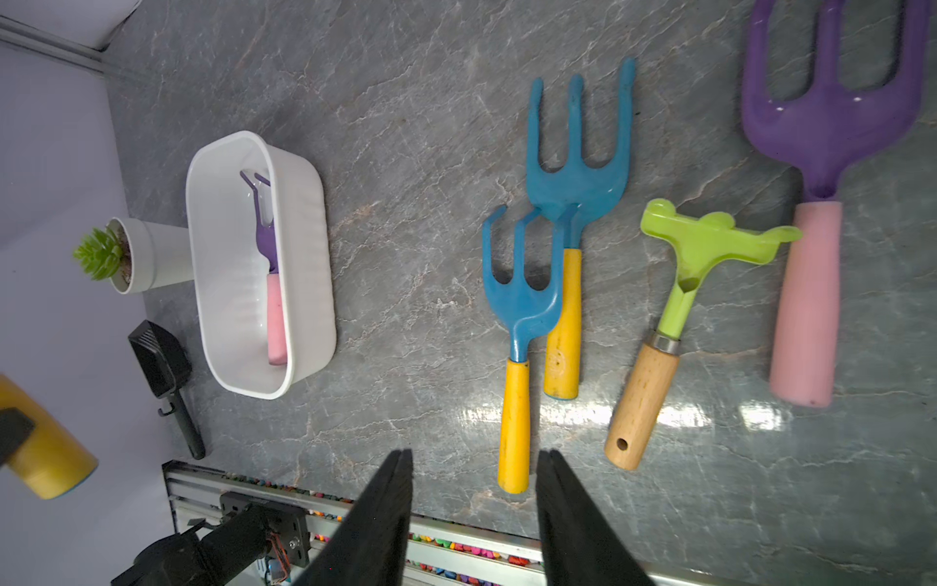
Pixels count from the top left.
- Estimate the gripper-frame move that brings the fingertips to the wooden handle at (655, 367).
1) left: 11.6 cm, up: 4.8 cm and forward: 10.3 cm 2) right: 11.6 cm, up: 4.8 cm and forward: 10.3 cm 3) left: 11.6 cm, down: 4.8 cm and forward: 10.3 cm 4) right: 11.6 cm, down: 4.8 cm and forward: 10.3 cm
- 4)
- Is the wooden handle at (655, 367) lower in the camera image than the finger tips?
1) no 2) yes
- 1)
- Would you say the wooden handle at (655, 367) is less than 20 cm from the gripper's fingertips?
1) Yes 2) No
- 1)
